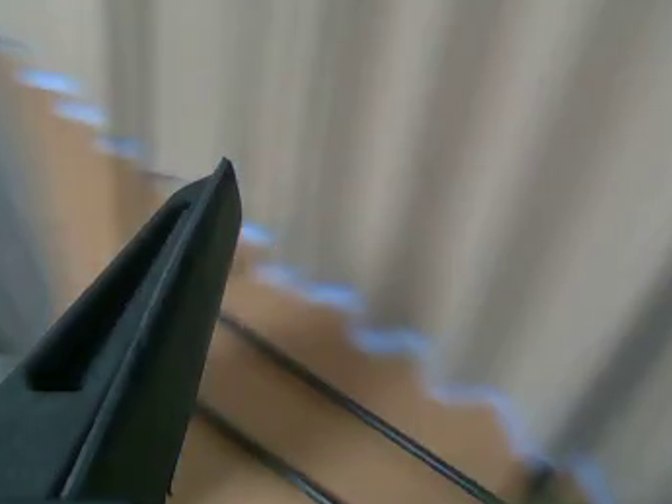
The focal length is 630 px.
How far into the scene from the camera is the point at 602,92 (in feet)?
2.32

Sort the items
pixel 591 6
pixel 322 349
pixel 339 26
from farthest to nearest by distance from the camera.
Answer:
pixel 322 349 → pixel 339 26 → pixel 591 6

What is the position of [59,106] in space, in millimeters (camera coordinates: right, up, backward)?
(-660, 355, -1619)

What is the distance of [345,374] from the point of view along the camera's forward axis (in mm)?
1149

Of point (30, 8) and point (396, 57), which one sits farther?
point (30, 8)

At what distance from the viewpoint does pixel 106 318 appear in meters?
0.14

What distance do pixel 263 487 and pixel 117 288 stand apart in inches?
35.98

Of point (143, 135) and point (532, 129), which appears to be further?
point (143, 135)

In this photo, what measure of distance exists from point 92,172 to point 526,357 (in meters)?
1.01

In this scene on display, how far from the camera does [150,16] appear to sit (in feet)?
3.91

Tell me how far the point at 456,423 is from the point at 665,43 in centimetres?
70.2

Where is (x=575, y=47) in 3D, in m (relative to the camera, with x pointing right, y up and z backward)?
(0.273, 0.233, -0.682)

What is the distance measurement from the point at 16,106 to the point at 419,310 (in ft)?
3.69

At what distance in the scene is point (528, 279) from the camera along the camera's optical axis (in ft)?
3.06

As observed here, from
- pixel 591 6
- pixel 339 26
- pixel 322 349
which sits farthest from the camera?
pixel 322 349

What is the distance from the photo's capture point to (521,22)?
76.1 centimetres

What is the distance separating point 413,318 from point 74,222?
0.72 meters

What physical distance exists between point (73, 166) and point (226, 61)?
54.4 centimetres

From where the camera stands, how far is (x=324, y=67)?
0.95 m

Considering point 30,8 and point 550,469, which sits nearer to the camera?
point 550,469

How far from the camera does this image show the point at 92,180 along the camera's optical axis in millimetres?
1455

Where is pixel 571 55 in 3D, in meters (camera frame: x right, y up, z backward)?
(0.270, 0.226, -0.689)

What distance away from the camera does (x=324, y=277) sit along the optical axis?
1.27 metres
